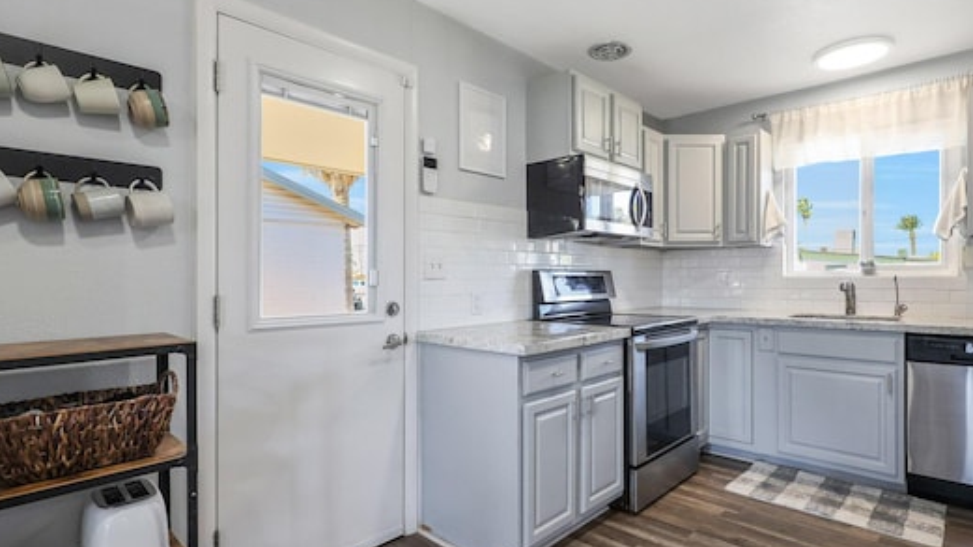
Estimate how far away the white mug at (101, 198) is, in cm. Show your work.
Edge pixels: (71, 199), (125, 199)
True size ≈ 15.7 cm
Size in the image = 125 - 71 = 54 px
Focal length ≈ 520 px
Distance = focal length × true size / size in the image = 520 × 15.7 / 54 = 151.2 cm
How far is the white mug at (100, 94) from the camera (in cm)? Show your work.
Edge pixels: (72, 94), (118, 94)
True size ≈ 13.2 cm
Size in the image = 118 - 72 = 46 px
Distance = focal length × true size / size in the image = 520 × 13.2 / 46 = 149.2 cm
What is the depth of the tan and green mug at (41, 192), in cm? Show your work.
Edge pixels: (41, 170), (41, 220)
True size ≈ 13.6 cm
Size in the image = 220 - 170 = 50 px
Distance = focal length × true size / size in the image = 520 × 13.6 / 50 = 141.4 cm
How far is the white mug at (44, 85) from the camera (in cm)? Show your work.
Edge pixels: (16, 85), (69, 85)
True size ≈ 14.4 cm
Size in the image = 69 - 16 = 53 px
Distance = focal length × true size / size in the image = 520 × 14.4 / 53 = 141.3 cm
